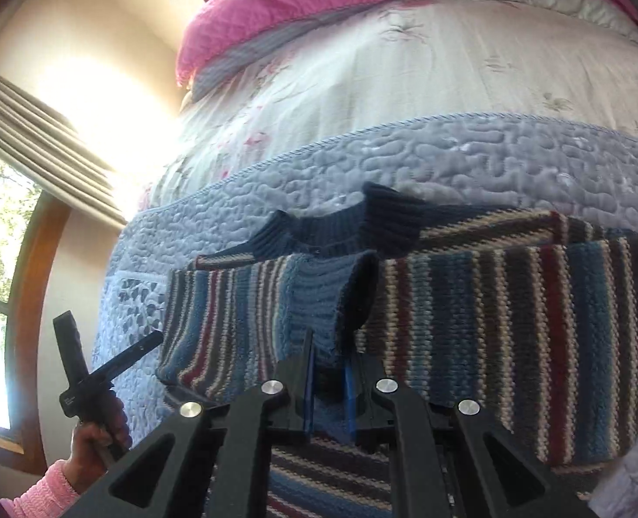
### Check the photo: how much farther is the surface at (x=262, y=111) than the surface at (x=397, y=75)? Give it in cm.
10.9 centimeters.

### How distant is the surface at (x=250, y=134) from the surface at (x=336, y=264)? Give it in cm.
34.6 centimeters.

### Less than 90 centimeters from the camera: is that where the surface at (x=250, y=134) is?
Yes.

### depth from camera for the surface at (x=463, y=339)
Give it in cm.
15.4 centimeters.

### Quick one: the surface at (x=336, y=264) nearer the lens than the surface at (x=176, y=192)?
Yes.

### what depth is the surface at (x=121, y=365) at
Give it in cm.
22.4 centimeters.

